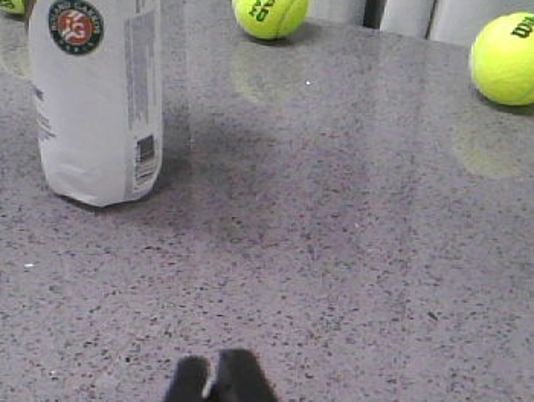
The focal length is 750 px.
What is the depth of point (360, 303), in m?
0.385
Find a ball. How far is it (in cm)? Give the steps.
Location: (519, 54)
Endpoints: (519, 12), (519, 104)
Apparent size = 104 - 12 = 92 px
Real size ≈ 6.6 cm
Distance from the camera = focal length × real size / apparent size = 750 × 6.6 / 92 = 53.8 cm
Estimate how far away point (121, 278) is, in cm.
39.4
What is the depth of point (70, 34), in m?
0.378
